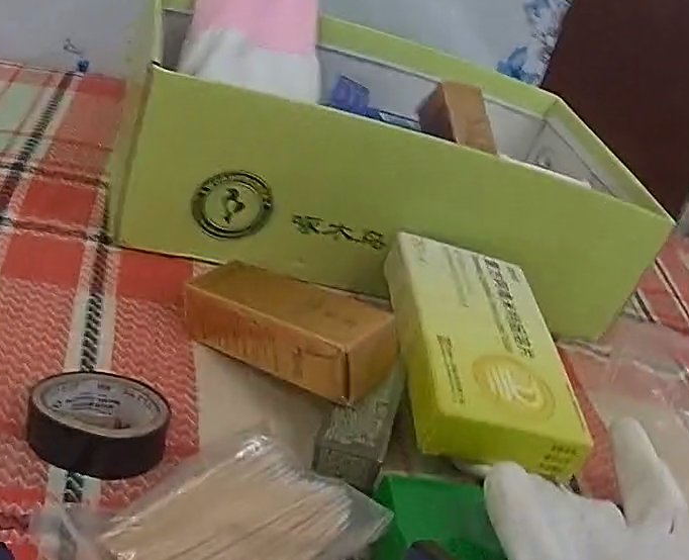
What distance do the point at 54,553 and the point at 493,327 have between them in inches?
7.80

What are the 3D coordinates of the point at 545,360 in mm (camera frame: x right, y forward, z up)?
(85, 308, -32)

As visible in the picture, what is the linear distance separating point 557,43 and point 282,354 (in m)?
0.430

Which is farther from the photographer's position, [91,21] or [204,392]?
[91,21]

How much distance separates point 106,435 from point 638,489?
209mm

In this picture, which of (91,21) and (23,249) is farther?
(91,21)

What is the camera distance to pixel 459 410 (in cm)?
26.0

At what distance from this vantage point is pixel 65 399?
226 mm

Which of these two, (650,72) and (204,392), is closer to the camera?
(204,392)

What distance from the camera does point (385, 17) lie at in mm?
543

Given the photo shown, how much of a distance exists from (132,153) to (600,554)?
241 millimetres

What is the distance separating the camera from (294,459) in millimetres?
250

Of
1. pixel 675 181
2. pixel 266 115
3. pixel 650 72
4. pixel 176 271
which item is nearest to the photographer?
pixel 266 115

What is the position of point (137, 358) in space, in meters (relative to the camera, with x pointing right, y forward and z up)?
(-0.079, 0.279, -0.030)

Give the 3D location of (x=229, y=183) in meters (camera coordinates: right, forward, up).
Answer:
(-0.049, 0.322, 0.042)

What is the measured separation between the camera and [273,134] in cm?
31.1

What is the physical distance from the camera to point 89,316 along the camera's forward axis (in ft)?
0.944

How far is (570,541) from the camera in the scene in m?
0.227

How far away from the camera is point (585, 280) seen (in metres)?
0.397

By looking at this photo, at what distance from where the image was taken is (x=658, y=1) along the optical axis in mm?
577

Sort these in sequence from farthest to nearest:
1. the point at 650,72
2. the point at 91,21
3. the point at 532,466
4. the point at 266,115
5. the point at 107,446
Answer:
the point at 650,72
the point at 91,21
the point at 266,115
the point at 532,466
the point at 107,446

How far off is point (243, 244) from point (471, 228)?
0.360ft

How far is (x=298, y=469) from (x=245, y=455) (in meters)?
0.018
